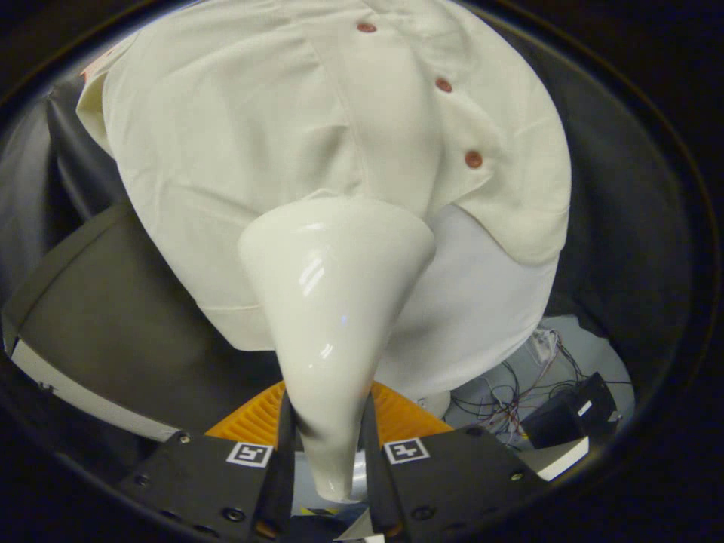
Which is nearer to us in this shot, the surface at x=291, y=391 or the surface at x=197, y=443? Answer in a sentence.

The surface at x=197, y=443 is nearer the lens.

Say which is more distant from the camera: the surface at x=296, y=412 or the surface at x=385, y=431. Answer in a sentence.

The farther one is the surface at x=296, y=412.

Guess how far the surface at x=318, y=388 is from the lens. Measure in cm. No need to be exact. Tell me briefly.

Depth: 10 centimetres.

